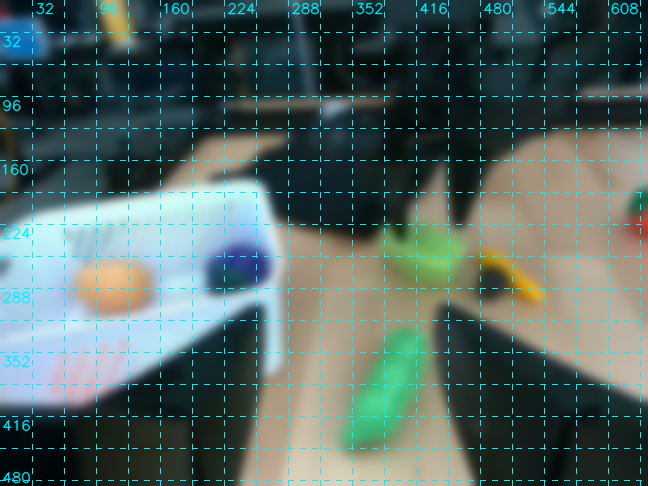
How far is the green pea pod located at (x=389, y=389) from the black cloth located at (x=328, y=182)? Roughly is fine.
289 mm

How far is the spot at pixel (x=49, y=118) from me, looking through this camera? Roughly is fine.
3451 mm

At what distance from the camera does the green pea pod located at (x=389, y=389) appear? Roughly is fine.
250 mm

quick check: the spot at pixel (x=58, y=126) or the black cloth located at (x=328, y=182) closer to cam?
the black cloth located at (x=328, y=182)

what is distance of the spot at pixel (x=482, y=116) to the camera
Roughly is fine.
264 mm

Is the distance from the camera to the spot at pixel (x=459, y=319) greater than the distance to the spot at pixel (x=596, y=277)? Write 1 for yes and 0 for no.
0

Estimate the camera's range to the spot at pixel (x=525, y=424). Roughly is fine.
68 mm

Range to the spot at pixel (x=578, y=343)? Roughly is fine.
304 mm

